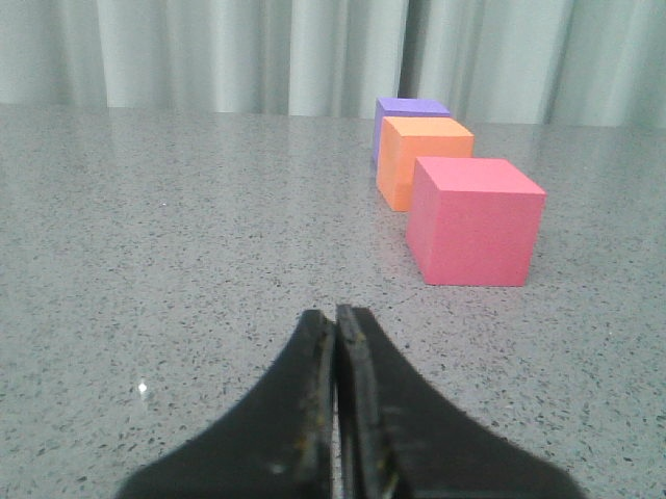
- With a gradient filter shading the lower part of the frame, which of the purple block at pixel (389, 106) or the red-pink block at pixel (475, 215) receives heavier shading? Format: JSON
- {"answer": "the red-pink block"}
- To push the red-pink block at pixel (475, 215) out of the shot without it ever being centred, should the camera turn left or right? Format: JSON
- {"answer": "left"}
